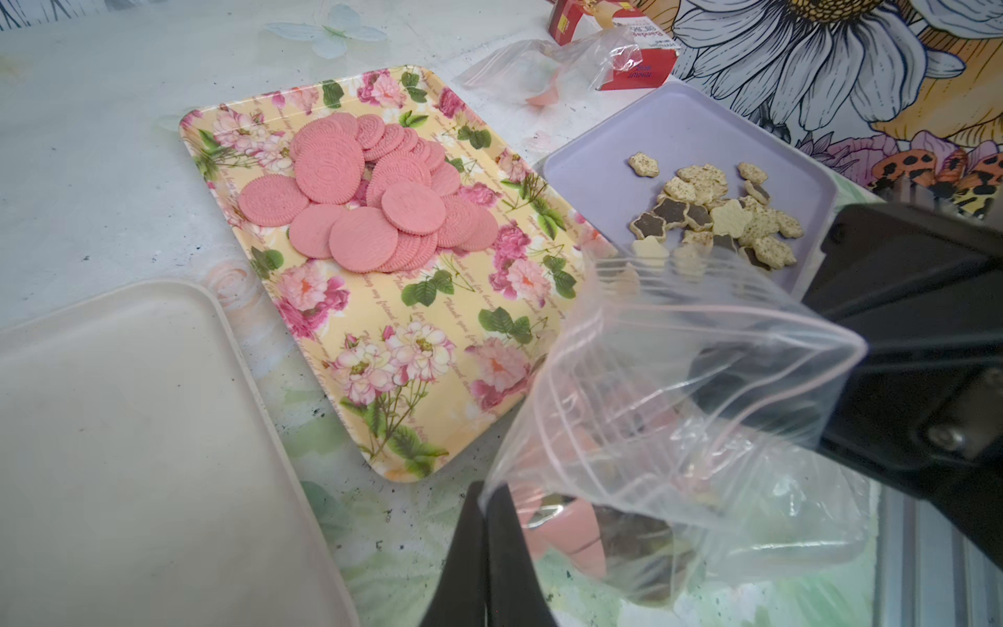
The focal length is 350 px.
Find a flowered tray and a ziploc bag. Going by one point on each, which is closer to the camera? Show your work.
Flowered tray: at (423, 347), depth: about 21.1 cm
Ziploc bag: at (538, 72), depth: about 41.1 cm
Comparison: 21.1 < 41.1
Closer: flowered tray
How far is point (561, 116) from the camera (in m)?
0.380
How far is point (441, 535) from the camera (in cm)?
16.7
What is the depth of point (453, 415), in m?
0.195
